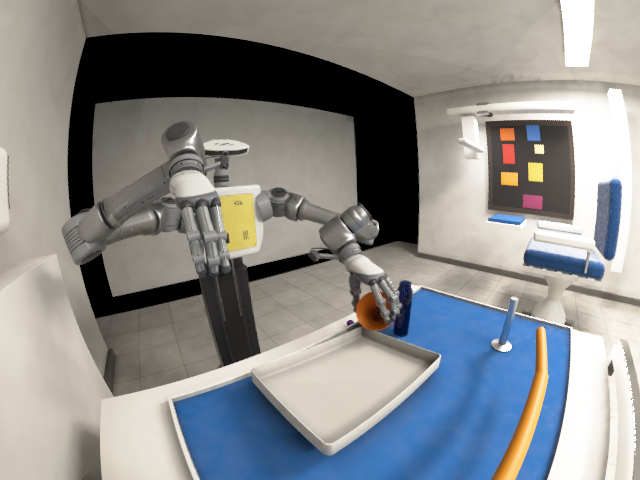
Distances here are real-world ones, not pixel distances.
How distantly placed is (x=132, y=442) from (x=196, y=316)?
241.9 centimetres

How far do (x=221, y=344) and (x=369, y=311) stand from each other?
2.858ft

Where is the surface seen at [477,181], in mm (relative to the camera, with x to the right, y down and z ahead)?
(2346, -871, 3082)

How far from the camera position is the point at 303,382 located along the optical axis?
39.7 centimetres

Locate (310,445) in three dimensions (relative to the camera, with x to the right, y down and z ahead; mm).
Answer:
(-14, 313, 283)

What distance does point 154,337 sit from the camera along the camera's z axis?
74.54 inches

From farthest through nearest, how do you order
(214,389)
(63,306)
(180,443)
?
(63,306)
(214,389)
(180,443)

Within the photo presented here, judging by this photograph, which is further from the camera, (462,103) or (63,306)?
(462,103)

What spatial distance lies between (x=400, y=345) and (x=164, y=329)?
2.46m

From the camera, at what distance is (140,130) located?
262.6 centimetres

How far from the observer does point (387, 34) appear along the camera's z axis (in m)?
1.79

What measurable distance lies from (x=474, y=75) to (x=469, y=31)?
1.15 m

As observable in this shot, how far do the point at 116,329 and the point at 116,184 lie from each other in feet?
6.46

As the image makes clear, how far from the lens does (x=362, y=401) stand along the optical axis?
339 millimetres

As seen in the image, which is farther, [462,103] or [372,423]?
[462,103]

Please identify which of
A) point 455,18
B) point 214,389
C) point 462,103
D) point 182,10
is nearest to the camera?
point 214,389

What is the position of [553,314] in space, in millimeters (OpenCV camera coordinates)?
(2291, 731, 1561)

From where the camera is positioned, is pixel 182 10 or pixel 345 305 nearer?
pixel 182 10

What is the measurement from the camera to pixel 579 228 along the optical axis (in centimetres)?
158.3

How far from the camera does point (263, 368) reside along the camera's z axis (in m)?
0.41

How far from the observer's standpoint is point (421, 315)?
0.65 meters

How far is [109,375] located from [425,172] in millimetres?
4770

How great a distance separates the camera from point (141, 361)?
4.987 ft
